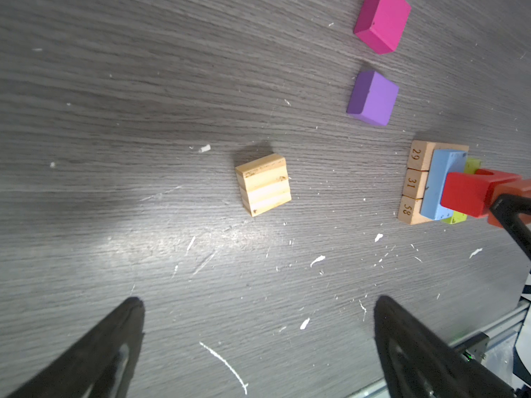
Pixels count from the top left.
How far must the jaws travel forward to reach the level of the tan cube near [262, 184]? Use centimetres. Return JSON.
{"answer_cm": 6.9}

